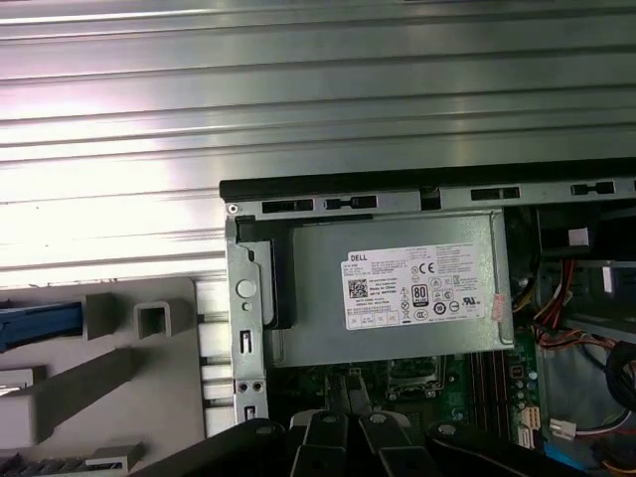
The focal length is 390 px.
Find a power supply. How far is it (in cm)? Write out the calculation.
Location: (397, 287)
Edges: (295, 293), (507, 277)
Apparent size = sqrt((507 - 295)^2 + (293 - 277)^2) = 213 px
True size ≈ 11.8 cm
Distance = focal length * true size / apparent size = 390 * 11.8 / 213 = 21.6 cm
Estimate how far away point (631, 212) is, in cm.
26.3
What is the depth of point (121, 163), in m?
0.376
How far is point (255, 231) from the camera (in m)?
0.205
